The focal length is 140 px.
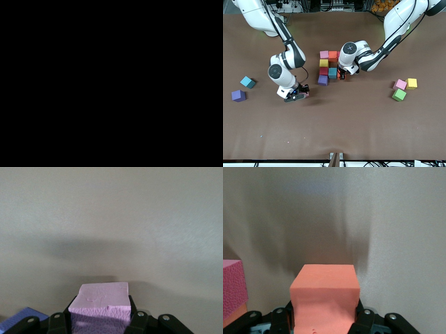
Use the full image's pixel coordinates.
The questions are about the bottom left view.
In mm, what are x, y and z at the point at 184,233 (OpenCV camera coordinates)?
(107, -24, 197)

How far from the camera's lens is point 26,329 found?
0.095 metres

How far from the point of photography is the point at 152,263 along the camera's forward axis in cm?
20.6

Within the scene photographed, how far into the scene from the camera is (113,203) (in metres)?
0.210

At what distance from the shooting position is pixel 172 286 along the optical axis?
204 mm

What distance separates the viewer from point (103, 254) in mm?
216

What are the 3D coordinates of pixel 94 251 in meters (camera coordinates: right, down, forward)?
(-0.027, 0.002, 0.218)

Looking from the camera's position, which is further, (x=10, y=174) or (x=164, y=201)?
(x=10, y=174)

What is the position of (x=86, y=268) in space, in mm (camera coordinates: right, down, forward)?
(-40, 30, 221)

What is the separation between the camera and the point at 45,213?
227mm

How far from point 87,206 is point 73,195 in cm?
3.1

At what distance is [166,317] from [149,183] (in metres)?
0.180

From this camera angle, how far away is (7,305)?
246 mm

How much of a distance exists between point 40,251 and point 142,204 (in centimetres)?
18.3

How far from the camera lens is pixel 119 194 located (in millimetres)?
208

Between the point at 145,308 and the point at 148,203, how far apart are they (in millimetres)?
161

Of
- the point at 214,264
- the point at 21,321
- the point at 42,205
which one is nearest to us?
the point at 21,321

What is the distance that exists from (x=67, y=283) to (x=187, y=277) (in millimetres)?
190

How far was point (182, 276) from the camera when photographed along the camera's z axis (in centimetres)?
20.1

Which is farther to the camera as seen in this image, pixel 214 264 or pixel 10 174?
pixel 10 174

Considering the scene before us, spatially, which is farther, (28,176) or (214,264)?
(28,176)

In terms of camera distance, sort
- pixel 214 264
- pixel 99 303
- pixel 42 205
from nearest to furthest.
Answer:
1. pixel 99 303
2. pixel 214 264
3. pixel 42 205

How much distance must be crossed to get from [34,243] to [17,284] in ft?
0.267
